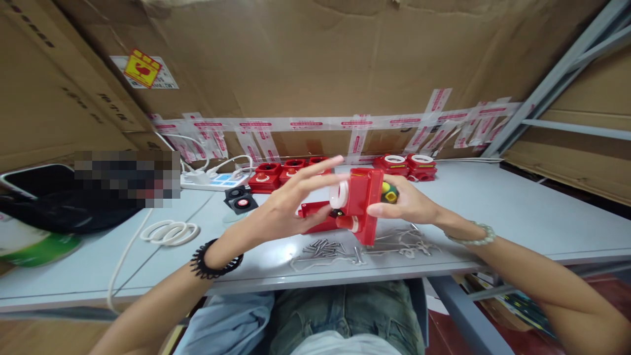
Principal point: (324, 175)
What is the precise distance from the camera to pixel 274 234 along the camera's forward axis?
0.554 ft

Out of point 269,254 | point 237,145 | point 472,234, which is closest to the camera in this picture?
point 472,234

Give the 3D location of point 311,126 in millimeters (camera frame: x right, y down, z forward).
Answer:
(-35, -175, 414)

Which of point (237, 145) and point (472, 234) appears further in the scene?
point (237, 145)

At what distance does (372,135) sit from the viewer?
17.73 inches

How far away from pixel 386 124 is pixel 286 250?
0.451m

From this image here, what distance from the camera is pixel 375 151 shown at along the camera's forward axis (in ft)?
1.692

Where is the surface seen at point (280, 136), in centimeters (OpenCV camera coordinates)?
(-12.6, -14.8, 43.9)

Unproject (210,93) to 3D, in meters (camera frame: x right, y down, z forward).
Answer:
(-0.265, -0.254, 0.361)

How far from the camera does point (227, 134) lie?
437 mm

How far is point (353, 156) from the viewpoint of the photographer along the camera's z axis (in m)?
0.524

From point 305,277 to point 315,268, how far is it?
0.020 m

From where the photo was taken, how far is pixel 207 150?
0.484 meters

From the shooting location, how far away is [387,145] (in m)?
0.495

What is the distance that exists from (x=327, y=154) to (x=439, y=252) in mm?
400

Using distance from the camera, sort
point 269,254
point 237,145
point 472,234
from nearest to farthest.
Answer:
point 472,234 → point 269,254 → point 237,145

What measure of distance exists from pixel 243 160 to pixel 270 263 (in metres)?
0.406

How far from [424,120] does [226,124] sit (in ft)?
1.744

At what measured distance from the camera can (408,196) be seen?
18.7 cm

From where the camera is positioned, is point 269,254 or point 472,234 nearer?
point 472,234

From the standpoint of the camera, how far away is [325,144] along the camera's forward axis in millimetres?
471

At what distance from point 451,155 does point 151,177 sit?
957 mm
